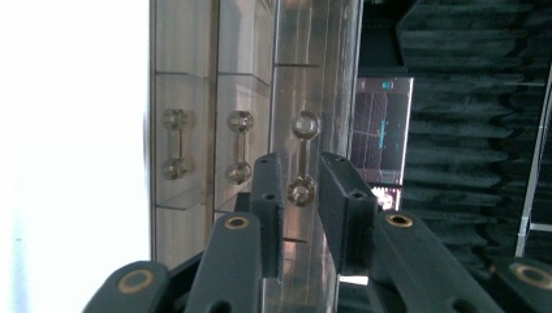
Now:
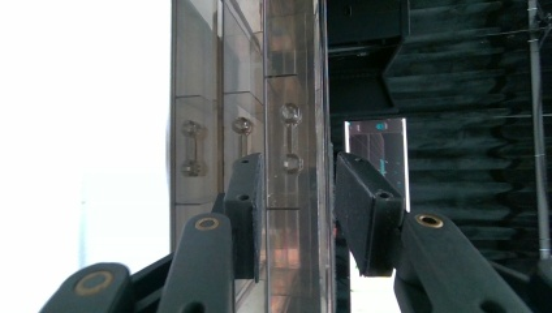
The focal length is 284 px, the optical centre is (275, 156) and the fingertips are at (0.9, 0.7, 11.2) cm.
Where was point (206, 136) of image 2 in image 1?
[194, 124]
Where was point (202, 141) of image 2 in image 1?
[189, 131]
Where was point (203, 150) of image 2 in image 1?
[190, 142]
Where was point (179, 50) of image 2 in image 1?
[160, 6]
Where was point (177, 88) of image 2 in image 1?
[158, 59]
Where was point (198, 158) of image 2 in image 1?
[184, 154]
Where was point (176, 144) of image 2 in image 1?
[156, 137]
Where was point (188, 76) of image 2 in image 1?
[172, 44]
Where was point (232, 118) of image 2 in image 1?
[227, 107]
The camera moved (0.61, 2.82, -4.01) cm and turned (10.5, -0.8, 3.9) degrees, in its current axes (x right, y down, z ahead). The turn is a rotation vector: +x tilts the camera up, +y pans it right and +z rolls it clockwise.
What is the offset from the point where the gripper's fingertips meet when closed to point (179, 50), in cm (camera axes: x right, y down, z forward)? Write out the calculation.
Match in image 1: (160, 6)
Lens distortion: small
Without the rotation = (160, 6) rotated by (-10.5, 0.8, -3.9) degrees = (165, 75)
Parallax in y = 75 − 50 = 25 px
Pixels from centre = 75 − 156 = -81 px
Depth = (focal length × move down − pixels from centre × move ahead) ÷ parallax = (284 × 2.82 − (-81) × (-4.01)) ÷ 25 = (800.88 − 324.81) ÷ 25 = 476.07 ÷ 25 = 19.0 cm
Right of the camera = (x − centre x) × depth ÷ focal length = (179 − 275) × 19.0 ÷ 284 = -6.4 cm
Down from the camera = (y − centre y) × depth ÷ focal length = (50 − 156) × 19.0 ÷ 284 = -7.1 cm
Offset = (right, down, depth) − fingertips = (-6.4, -7.1, 19.0) − (0.9, 0.7, 11.2) = (-7.3, -7.8, 7.8) cm
Is that point where the fingertips would close? no
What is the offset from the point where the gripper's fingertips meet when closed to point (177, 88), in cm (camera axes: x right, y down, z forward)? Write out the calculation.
Match in image 1: (158, 59)
Lens distortion: small
Without the rotation = (158, 59) rotated by (-10.5, 0.8, -3.9) degrees = (163, 122)
Parallax in y = 122 − 88 = 34 px
Pixels from centre = 122 − 156 = -34 px
Depth = (focal length × move down − pixels from centre × move ahead) ÷ parallax = (284 × 2.82 − (-34) × (-4.01)) ÷ 34 = (800.88 − 136.34) ÷ 34 = 664.54 ÷ 34 = 19.5 cm
Right of the camera = (x − centre x) × depth ÷ focal length = (177 − 275) × 19.5 ÷ 284 = -6.7 cm
Down from the camera = (y − centre y) × depth ÷ focal length = (88 − 156) × 19.5 ÷ 284 = -4.7 cm
Offset = (right, down, depth) − fingertips = (-6.7, -4.7, 19.5) − (0.9, 0.7, 11.2) = (-7.6, -5.4, 8.3) cm
Is that point where the fingertips would close? no
